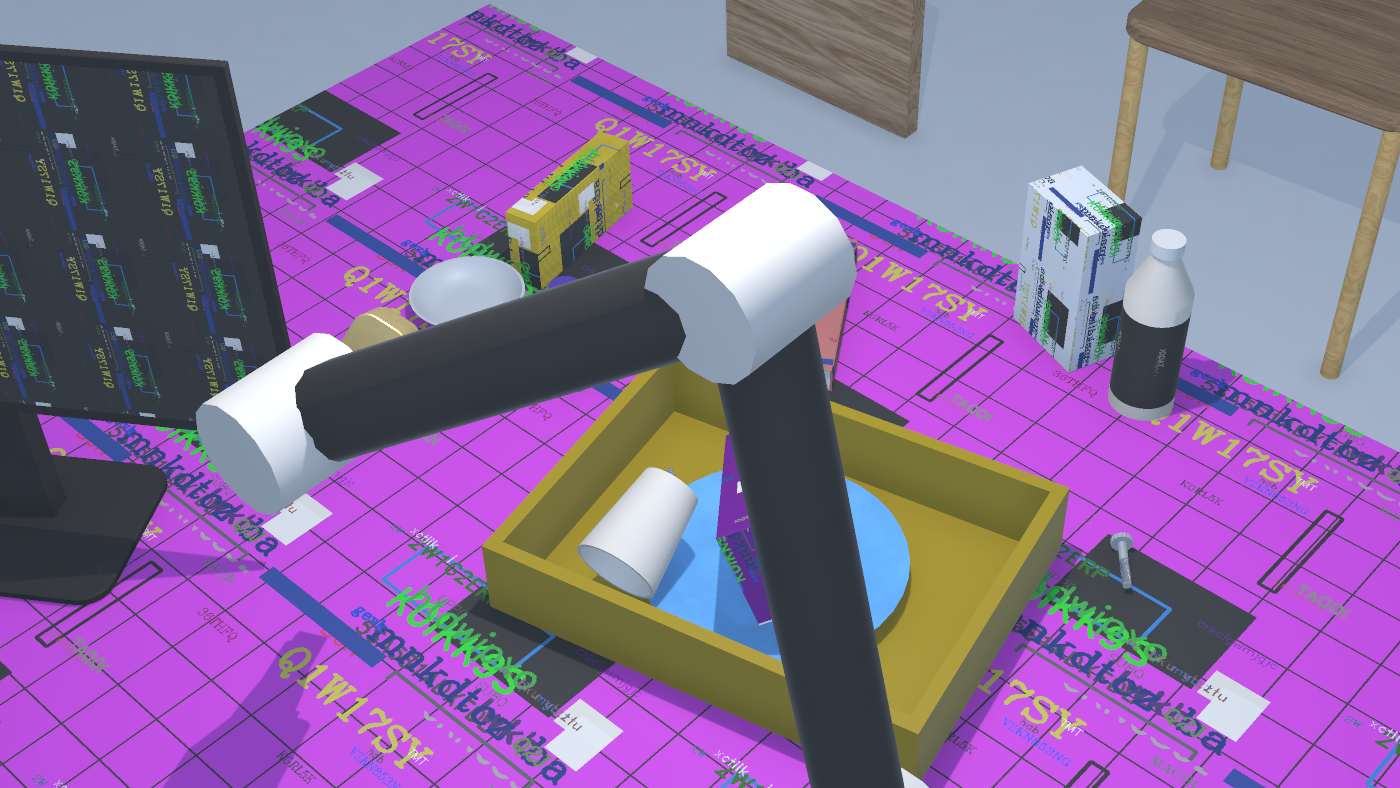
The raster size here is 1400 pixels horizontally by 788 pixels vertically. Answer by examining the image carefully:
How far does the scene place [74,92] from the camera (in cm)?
135.1

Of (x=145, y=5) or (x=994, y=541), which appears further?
(x=145, y=5)

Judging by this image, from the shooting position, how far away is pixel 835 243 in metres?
1.050

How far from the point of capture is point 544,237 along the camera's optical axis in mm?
1903

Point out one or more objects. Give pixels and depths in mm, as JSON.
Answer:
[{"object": "bottle", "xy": [1152, 331], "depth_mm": 1696}]

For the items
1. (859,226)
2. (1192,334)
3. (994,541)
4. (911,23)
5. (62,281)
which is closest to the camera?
(62,281)

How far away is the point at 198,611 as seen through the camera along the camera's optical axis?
1.615 meters

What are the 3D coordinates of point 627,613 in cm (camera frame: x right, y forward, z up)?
(-5.8, 151.0, -17.7)

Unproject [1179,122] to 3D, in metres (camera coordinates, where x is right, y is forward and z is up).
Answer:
(0.835, 3.266, 0.473)

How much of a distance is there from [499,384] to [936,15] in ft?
8.575

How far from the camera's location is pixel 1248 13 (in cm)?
265.0

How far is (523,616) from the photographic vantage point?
1.594 meters

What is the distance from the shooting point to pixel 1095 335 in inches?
71.00

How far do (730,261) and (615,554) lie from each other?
56.6cm

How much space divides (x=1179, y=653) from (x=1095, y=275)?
38.0cm

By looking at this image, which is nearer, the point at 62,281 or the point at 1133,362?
the point at 62,281

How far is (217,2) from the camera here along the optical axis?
3.652 meters

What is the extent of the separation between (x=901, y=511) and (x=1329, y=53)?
1.255 metres
